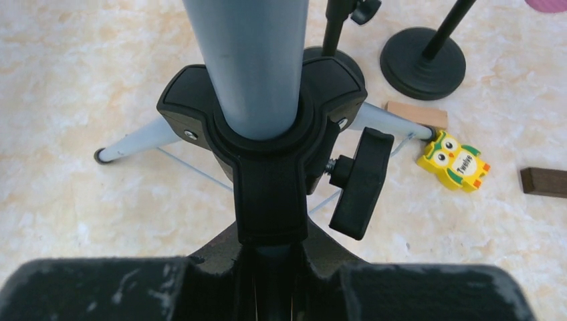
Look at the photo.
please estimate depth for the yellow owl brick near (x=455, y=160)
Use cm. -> 33.2 cm.
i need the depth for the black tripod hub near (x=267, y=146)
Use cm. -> 8.9 cm.
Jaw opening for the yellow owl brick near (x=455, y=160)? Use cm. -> 7.1 cm.
